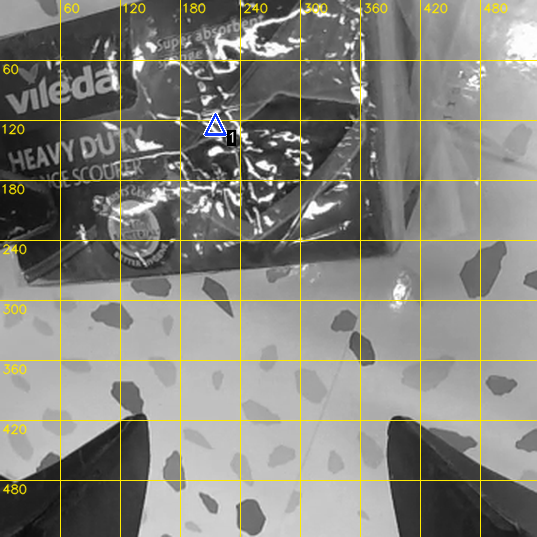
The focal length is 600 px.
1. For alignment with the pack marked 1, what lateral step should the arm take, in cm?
1.3 left
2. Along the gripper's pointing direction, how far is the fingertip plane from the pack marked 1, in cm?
6.1
